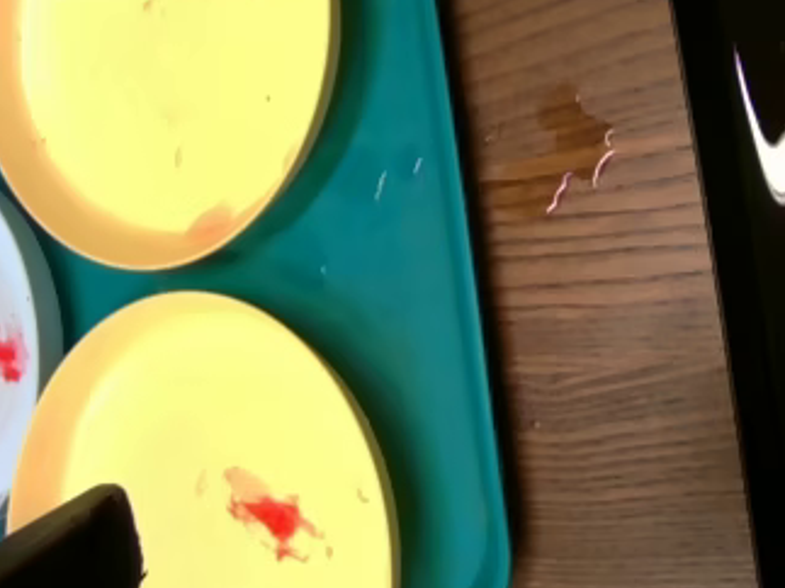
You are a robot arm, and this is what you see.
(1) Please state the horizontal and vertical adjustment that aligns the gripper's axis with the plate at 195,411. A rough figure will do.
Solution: 11 centimeters to the left; 12 centimeters down
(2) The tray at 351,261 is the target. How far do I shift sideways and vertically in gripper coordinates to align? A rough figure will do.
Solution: 5 centimeters to the left; 6 centimeters down
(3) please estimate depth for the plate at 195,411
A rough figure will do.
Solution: Approximately 31 centimeters
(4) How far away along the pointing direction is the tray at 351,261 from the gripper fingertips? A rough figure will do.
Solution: Approximately 19 centimeters
